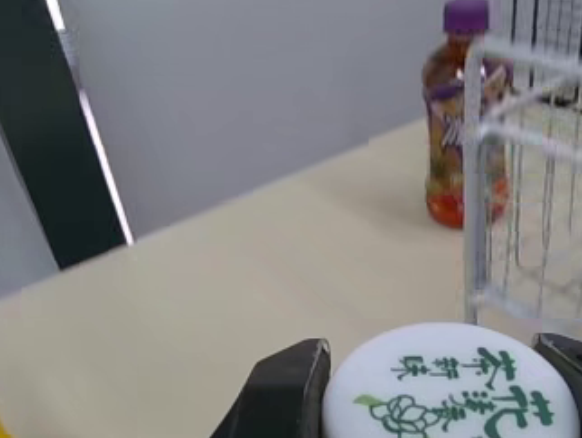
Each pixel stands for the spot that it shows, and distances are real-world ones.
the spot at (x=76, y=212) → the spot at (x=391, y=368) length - 66.1 cm
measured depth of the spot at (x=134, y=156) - 73.6 cm
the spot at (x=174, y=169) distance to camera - 76.5 cm
